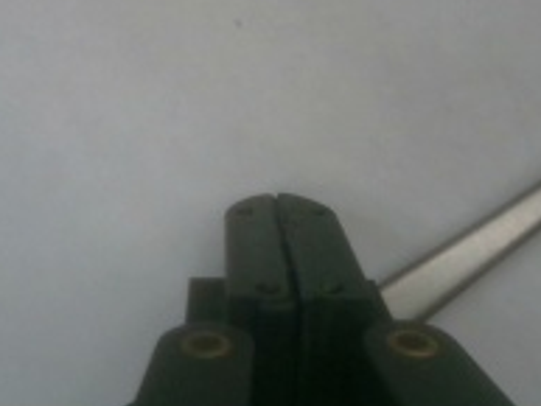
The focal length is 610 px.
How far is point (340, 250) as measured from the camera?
84mm

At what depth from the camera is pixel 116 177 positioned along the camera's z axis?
115mm

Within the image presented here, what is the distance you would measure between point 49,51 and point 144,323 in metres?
0.06

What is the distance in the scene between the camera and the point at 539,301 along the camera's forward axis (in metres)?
0.11

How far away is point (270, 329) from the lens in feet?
0.24

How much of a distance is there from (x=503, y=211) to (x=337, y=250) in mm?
47

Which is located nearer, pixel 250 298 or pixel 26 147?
pixel 250 298

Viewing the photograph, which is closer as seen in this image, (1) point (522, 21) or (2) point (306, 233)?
(2) point (306, 233)

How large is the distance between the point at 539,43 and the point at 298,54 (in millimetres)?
46

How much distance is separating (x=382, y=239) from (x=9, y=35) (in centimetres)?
8.4

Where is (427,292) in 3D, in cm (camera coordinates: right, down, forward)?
(2.8, 1.6, 11.2)

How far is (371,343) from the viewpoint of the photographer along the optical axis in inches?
2.79

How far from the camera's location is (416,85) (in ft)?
0.39

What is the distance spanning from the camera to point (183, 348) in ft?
0.23

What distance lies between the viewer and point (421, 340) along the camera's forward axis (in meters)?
0.07

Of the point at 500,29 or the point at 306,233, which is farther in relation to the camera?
the point at 500,29

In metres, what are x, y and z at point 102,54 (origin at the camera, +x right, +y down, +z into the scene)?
(-0.034, -0.030, 0.119)

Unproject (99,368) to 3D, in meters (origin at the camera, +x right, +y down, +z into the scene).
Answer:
(-0.031, 0.030, 0.109)

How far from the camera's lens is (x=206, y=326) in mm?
73

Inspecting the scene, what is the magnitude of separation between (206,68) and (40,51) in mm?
34

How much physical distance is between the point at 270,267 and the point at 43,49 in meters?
0.07
